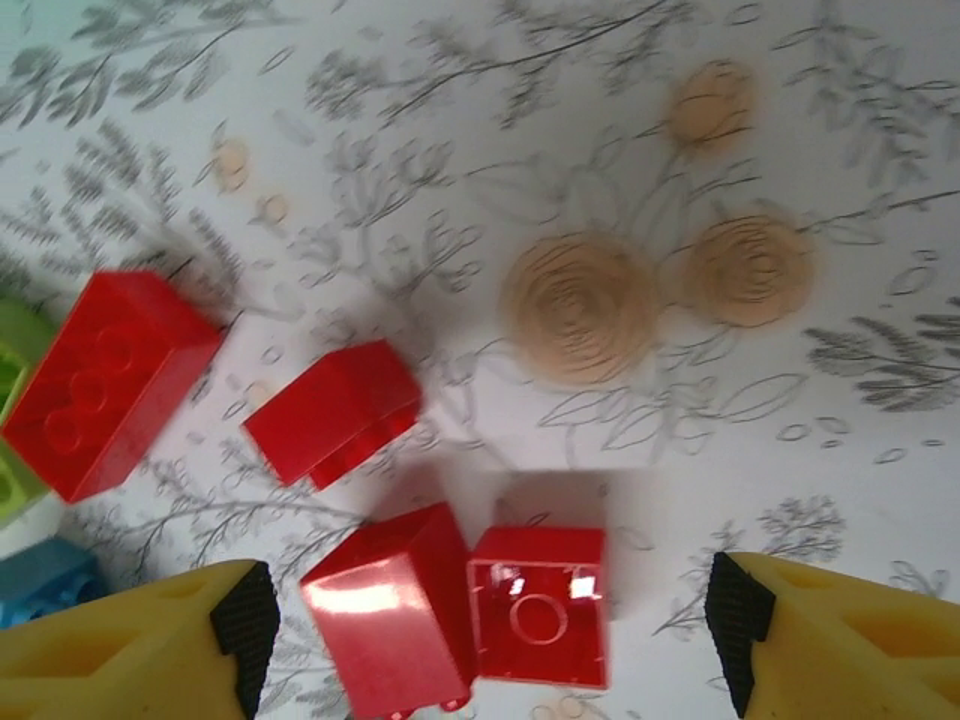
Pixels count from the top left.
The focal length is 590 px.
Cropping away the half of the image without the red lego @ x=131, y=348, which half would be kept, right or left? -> left
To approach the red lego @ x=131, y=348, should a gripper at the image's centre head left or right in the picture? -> left
